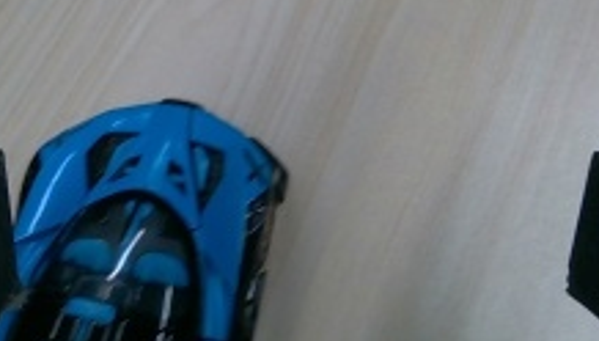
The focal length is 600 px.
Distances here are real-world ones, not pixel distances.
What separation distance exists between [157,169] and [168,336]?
0.141ft

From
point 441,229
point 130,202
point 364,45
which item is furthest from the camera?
point 364,45

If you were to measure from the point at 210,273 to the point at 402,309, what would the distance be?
53 mm

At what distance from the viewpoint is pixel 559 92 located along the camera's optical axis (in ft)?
0.59

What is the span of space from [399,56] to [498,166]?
0.146ft

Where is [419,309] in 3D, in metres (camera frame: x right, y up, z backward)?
(0.031, -0.036, -0.162)

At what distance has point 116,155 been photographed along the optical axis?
156 mm

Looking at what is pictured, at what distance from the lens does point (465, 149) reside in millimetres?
176

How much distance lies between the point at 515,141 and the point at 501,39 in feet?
0.11

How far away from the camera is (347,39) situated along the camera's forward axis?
0.627ft

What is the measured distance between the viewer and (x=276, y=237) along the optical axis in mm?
170

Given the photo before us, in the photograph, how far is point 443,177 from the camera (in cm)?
17.4

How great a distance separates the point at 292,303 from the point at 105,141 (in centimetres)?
6.7

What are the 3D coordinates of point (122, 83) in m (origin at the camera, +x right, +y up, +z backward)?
(-0.058, 0.028, -0.190)

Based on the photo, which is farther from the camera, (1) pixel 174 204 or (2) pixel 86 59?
(2) pixel 86 59

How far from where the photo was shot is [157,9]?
19.9cm

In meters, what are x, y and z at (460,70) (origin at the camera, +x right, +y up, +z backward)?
(0.048, 0.031, -0.185)

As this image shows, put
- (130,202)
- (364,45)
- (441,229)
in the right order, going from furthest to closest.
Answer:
(364,45) > (441,229) > (130,202)

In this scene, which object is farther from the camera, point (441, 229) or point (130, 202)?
point (441, 229)

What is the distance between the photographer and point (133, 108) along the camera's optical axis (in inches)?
6.50

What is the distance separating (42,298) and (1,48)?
10.7cm

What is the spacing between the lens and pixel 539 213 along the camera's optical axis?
16.9 cm
